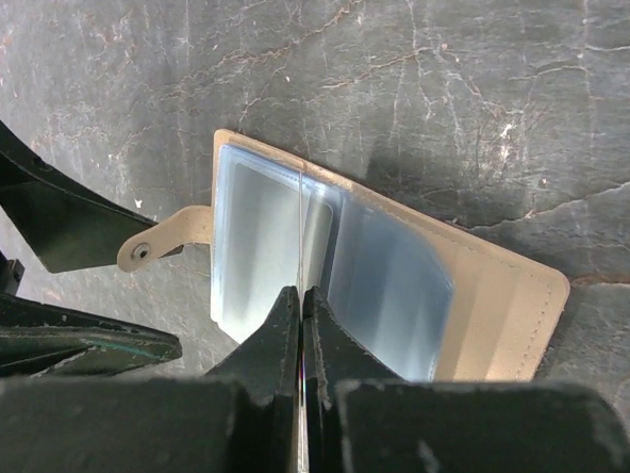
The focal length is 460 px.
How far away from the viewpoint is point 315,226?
0.581 ft

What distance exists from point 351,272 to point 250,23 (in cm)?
10.9

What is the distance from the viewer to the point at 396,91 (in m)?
0.148

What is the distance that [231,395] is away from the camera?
34mm

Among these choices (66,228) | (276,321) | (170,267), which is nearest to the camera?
(276,321)

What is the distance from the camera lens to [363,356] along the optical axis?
3.48 inches

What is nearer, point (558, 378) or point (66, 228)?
point (558, 378)

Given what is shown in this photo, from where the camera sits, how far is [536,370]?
0.133 meters

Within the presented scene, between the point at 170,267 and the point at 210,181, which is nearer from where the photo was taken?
the point at 210,181

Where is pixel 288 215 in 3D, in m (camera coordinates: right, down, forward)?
(-0.011, -0.008, 0.186)

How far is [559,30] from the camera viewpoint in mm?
112

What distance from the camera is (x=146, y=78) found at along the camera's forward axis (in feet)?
0.851

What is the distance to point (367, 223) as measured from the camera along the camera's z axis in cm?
16.4

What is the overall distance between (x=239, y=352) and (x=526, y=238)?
8.6 centimetres

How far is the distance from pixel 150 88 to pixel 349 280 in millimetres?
168

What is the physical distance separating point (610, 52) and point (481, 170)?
0.041 meters

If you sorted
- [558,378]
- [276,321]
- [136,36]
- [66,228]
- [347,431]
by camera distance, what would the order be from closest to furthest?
[347,431], [276,321], [558,378], [66,228], [136,36]

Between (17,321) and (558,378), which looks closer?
(558,378)

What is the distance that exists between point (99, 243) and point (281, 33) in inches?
5.68

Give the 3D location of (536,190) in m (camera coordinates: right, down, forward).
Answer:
(0.059, -0.012, 0.124)

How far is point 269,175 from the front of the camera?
188 mm

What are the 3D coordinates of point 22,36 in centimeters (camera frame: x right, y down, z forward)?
(-25.7, -17.5, 40.0)

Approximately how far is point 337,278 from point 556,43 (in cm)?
10.3
